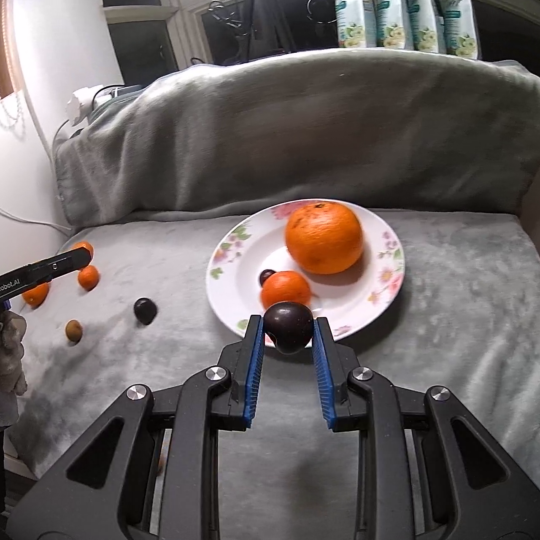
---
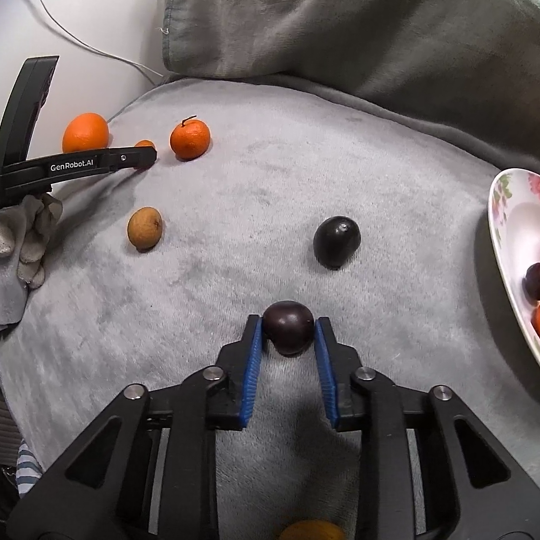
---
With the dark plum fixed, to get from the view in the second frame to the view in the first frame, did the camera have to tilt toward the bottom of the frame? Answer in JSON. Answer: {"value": "no"}
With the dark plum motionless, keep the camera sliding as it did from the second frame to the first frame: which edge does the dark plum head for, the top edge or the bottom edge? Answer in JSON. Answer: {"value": "the bottom edge"}
